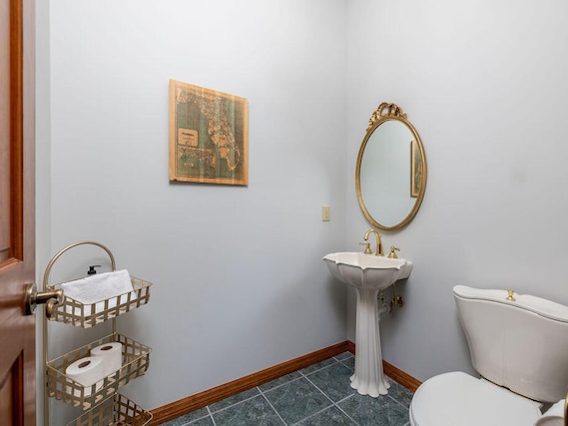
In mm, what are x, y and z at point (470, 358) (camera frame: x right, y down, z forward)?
(966, 753, 1433)

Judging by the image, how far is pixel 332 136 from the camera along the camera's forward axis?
83.5 inches

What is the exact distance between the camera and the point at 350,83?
2.13 meters

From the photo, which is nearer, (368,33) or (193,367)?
(193,367)

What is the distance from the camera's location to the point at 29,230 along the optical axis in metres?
0.62

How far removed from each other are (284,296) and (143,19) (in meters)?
1.76

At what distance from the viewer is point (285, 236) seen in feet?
6.32

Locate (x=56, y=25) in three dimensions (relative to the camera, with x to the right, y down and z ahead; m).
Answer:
(-0.97, -0.80, 1.25)

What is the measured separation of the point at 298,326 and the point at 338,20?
2280 millimetres

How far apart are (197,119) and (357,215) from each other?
128cm

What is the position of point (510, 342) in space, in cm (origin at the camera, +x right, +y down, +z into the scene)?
(93, 53, 114)

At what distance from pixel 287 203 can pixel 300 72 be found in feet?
2.98

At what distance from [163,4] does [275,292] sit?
1.76 metres

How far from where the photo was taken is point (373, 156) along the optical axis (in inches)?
77.6

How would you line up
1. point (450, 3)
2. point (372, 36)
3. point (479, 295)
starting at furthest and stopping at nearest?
point (372, 36), point (450, 3), point (479, 295)

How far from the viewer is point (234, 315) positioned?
1.75 m

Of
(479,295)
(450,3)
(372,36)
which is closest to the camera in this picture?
(479,295)

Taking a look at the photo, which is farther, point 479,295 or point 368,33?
point 368,33

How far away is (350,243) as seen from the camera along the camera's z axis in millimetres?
2165

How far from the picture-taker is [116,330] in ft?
4.60

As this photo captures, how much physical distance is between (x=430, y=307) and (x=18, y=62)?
192cm

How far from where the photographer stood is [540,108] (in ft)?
3.85

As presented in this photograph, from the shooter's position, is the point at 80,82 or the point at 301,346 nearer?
the point at 80,82
